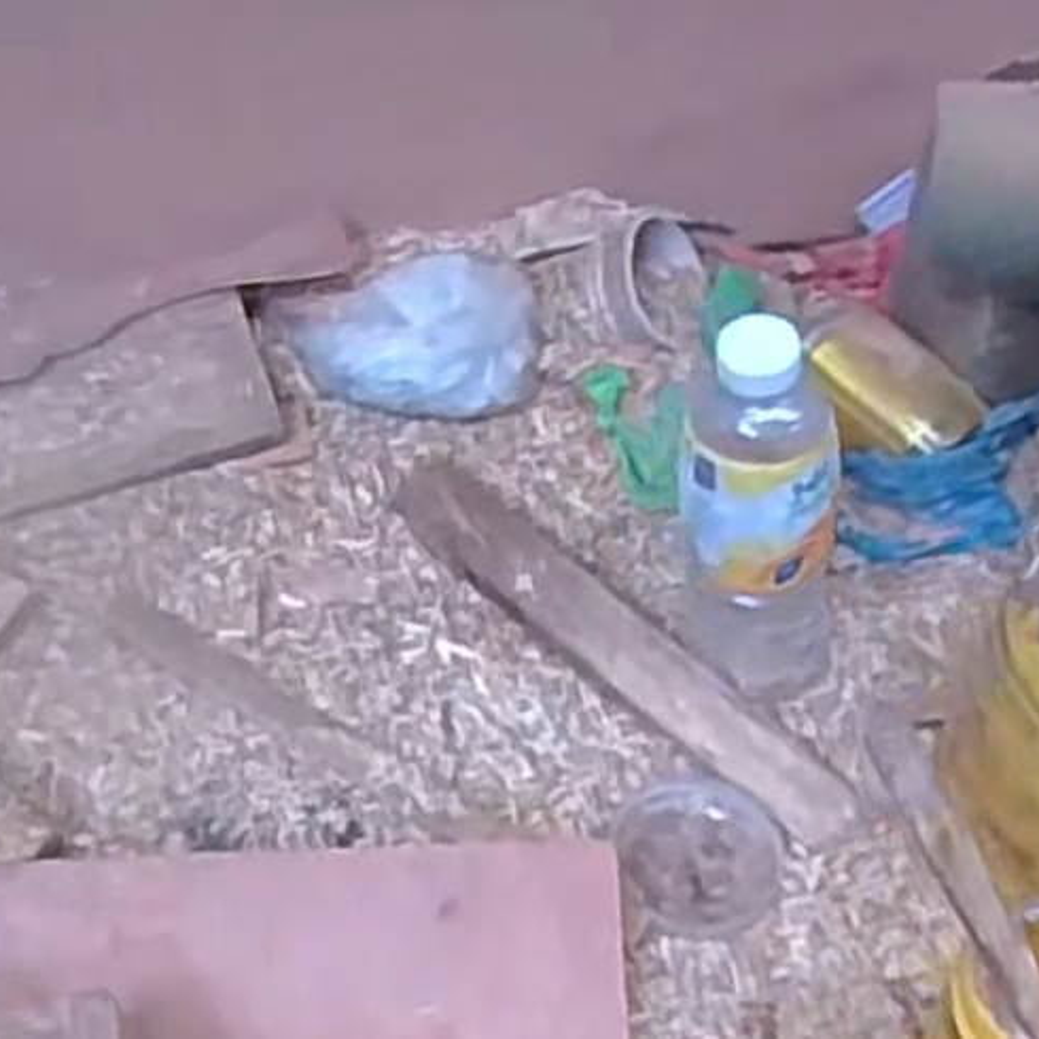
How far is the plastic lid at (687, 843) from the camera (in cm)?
86.7
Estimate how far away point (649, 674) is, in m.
0.93
